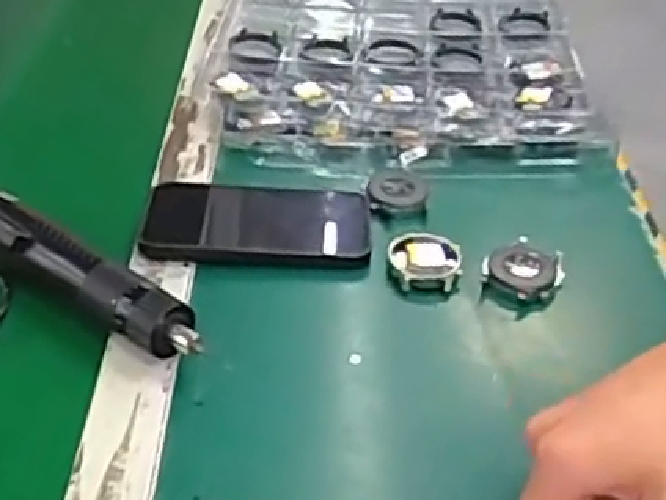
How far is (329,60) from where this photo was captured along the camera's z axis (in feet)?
2.55

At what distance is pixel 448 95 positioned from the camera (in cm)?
73.1

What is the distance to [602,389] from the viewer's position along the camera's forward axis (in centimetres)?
40.8

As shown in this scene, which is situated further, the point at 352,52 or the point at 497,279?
the point at 352,52

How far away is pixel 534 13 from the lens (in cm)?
84.3

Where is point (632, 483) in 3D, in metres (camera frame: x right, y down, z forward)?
(0.117, 0.091, 0.379)

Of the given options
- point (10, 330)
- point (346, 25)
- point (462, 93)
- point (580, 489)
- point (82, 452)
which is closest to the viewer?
point (580, 489)

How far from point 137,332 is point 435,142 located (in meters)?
0.28

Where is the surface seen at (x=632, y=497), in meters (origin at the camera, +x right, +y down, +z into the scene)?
(0.119, 0.098, 0.384)

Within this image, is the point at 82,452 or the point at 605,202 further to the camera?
the point at 605,202

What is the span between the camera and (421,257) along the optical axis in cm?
59.8

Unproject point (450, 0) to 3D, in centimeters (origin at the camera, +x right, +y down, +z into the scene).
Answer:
(10.9, -23.5, 88.2)

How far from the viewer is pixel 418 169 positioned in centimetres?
68.2

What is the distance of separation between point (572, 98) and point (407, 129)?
0.13m

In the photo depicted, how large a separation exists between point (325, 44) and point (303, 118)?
0.13 m

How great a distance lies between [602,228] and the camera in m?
0.67

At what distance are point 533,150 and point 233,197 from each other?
226mm

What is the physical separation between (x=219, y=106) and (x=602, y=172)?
0.29 metres

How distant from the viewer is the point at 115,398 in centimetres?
50.3

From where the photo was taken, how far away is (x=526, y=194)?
0.68 m

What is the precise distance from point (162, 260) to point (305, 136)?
0.16 meters

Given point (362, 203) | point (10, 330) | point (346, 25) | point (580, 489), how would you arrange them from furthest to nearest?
point (346, 25) → point (362, 203) → point (10, 330) → point (580, 489)

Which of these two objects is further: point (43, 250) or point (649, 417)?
point (43, 250)
